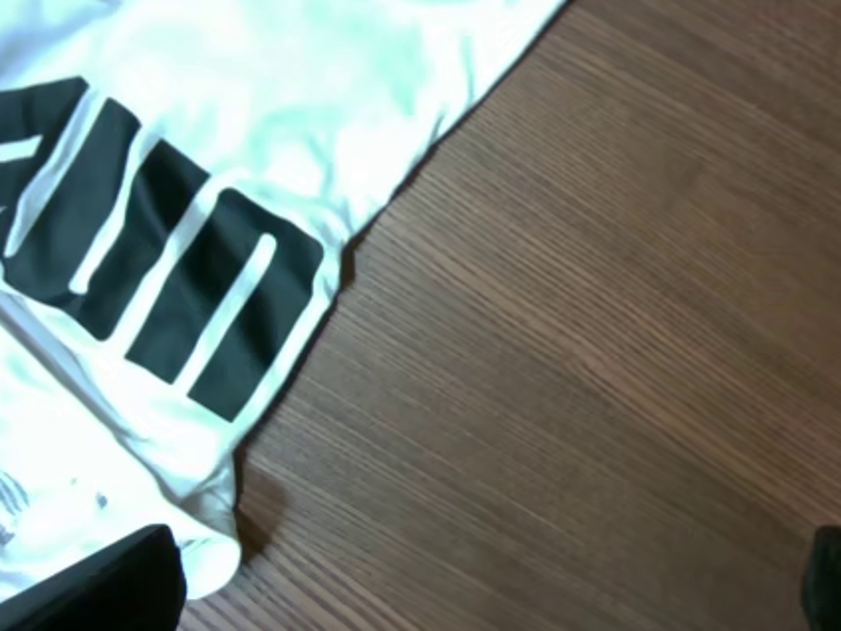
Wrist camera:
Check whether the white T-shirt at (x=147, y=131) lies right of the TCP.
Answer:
no
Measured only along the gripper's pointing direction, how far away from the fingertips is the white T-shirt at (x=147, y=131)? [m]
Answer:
Roughly 0.181 m.
